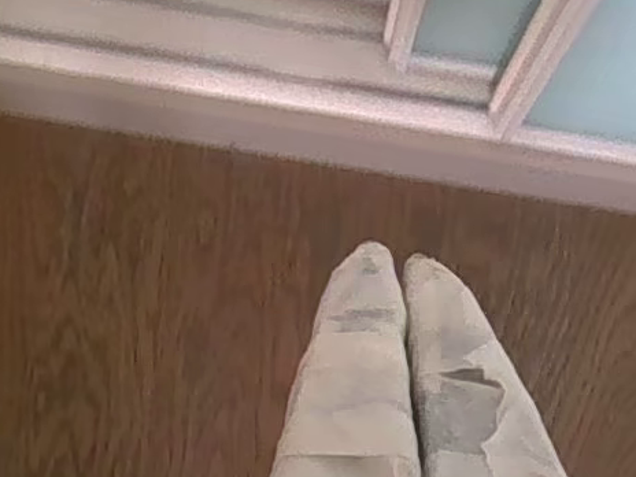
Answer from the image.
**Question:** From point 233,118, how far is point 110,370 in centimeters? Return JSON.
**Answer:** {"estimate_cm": 19.9}

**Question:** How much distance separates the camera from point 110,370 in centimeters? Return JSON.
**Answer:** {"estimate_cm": 61.6}

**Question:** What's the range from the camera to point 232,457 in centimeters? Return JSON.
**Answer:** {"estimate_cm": 60.4}

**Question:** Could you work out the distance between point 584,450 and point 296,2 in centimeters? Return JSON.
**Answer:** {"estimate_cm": 37.7}

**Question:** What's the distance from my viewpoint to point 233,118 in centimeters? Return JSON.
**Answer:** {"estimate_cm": 63.6}

